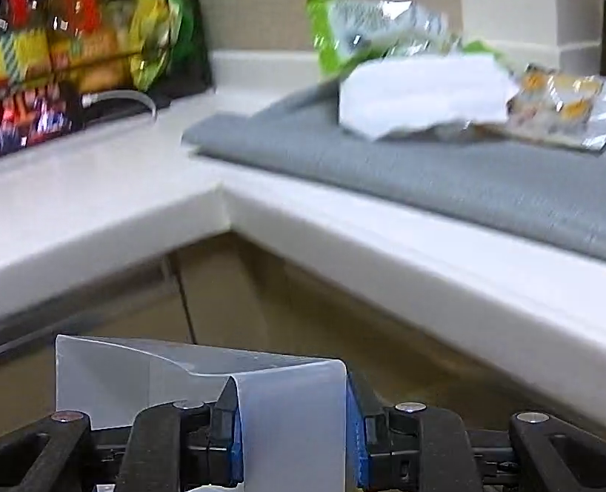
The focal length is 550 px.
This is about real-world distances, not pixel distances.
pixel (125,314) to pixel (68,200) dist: 11.1 cm
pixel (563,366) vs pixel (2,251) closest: pixel (563,366)
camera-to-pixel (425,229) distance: 29.7 cm
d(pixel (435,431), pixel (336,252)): 23.2 cm
